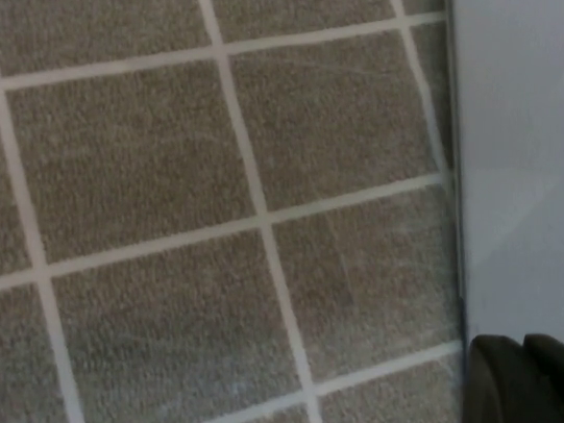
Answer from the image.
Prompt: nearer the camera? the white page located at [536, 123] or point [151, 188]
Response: The closer one is point [151, 188].

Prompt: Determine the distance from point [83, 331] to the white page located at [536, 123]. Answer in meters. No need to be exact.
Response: Roughly 0.14m.

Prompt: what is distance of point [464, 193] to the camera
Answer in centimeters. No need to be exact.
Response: Approximately 18cm.

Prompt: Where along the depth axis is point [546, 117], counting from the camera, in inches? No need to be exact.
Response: Estimated at 7in.

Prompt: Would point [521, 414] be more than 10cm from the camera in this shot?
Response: no

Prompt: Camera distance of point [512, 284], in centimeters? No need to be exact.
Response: Roughly 18cm.

